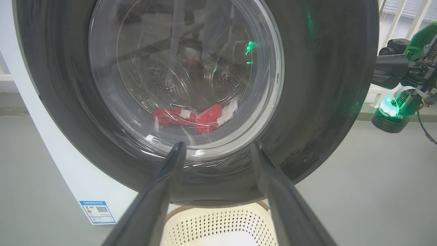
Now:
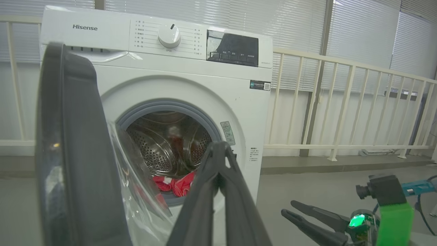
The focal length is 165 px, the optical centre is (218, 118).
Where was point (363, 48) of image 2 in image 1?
out of view
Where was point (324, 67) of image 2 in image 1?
out of view
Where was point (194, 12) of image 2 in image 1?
out of view
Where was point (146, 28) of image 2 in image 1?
out of view
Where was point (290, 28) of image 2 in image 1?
out of view
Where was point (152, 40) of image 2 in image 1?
out of view
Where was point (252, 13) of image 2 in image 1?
out of view
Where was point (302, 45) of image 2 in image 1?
out of view
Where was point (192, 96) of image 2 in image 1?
out of view
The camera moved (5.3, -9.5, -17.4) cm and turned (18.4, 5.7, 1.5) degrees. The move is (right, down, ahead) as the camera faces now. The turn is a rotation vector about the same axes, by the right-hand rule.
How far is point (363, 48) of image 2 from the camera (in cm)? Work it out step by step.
In image 1: out of view, so can't triangulate
Depth ≈ 153.7 cm
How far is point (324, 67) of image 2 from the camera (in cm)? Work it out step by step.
In image 1: out of view, so can't triangulate
Depth ≈ 135.5 cm
